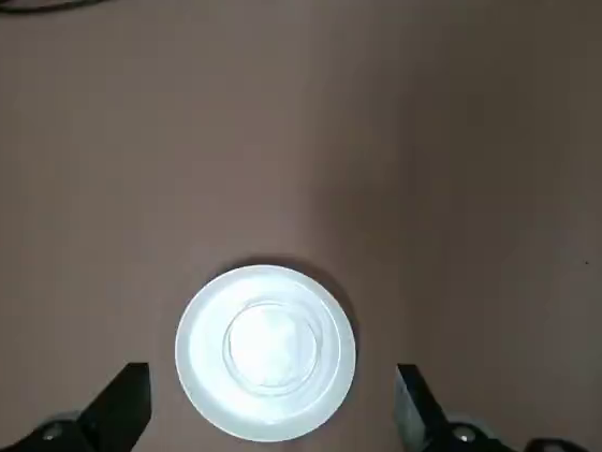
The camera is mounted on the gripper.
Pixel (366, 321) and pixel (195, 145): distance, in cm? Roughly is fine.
Looks like 26 cm.
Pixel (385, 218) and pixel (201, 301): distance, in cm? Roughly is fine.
Looks like 21 cm.
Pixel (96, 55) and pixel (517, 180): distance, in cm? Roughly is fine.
Looks like 46 cm.
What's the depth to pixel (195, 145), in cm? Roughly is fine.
I'd estimate 44 cm.
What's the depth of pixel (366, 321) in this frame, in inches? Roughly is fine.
Pixel (366, 321) sits about 17 in away.
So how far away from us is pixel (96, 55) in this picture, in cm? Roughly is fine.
Maybe 44 cm.
